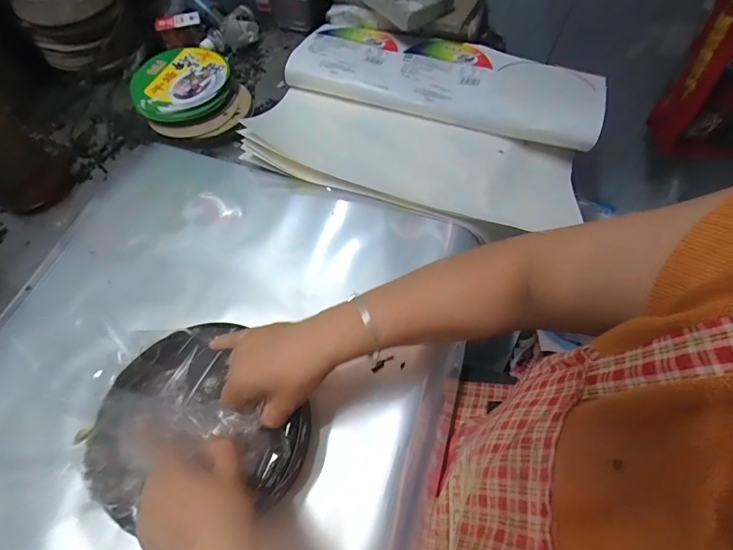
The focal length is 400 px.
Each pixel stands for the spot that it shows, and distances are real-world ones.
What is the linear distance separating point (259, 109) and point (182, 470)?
1.761 feet

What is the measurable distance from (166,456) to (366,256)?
35.9 centimetres

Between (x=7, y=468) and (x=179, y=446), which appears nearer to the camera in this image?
(x=179, y=446)

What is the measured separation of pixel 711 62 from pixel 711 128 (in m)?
0.122

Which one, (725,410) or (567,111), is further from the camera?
(567,111)

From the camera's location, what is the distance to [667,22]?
621 mm

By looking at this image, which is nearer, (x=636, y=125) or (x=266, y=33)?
(x=266, y=33)

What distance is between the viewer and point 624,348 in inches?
8.86

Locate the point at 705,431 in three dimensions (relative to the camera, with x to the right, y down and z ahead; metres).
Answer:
(0.143, 0.066, 0.167)

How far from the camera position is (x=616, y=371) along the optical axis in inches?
8.65

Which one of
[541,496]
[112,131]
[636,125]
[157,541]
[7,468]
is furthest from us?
[636,125]

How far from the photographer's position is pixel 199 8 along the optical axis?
27.95 inches

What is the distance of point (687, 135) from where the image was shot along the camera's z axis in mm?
706

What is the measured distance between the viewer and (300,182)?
56.1 centimetres

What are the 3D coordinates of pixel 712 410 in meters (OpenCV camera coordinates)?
(0.145, 0.057, 0.166)

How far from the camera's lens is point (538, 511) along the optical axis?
0.684 feet

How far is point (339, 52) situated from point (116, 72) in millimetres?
387

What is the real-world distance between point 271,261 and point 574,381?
46.6 centimetres

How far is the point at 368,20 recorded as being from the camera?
2.233ft

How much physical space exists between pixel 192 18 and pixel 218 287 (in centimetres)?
48.1

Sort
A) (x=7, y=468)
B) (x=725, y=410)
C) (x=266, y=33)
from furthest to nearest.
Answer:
(x=266, y=33) → (x=7, y=468) → (x=725, y=410)

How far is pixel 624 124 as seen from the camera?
2.952 ft

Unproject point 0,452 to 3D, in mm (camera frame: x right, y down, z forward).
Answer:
(-395, 192, 428)
